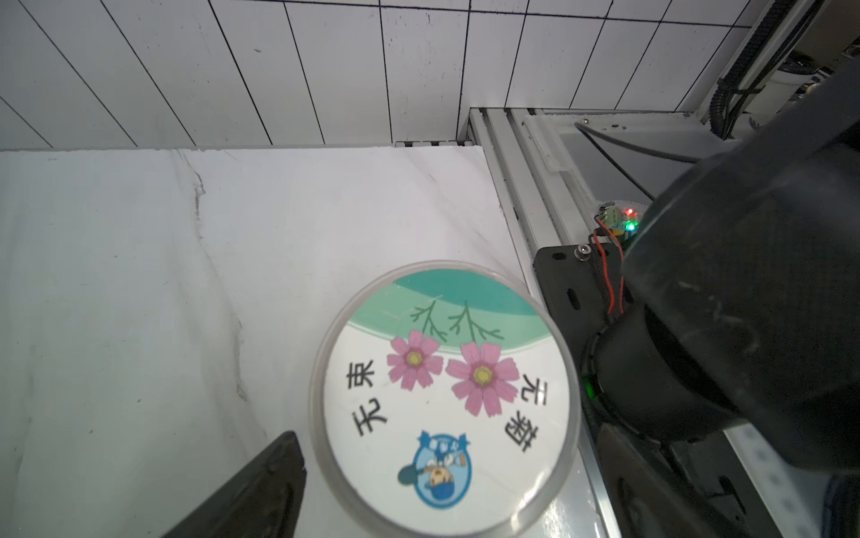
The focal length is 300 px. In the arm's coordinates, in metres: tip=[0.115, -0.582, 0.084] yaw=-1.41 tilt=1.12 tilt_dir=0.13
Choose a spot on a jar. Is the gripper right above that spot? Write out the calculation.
Jar: at (442, 395)
Where the gripper would land: (445, 441)
Error right in the picture ~ -0.002 m
Error up in the picture ~ 0.009 m
Picture right, in the arm's axes = (cos(yaw), sin(yaw)) = (cos(-1.41), sin(-1.41)) = (0.160, -0.987)
Picture up, in the arm's axes = (-sin(yaw), cos(yaw)) = (0.987, 0.160)
Move = error right * picture right + error up * picture up = -0.002 * (0.160, -0.987) + 0.009 * (0.987, 0.160) = (0.009, 0.003) m
Goal = tip + move = (0.115, -0.582) + (0.009, 0.003) = (0.124, -0.579) m
Length of the move = sqrt(0.009**2 + 0.003**2) = 0.009 m
Lined up (within 0.02 m)? 0.009 < 0.02, so yes
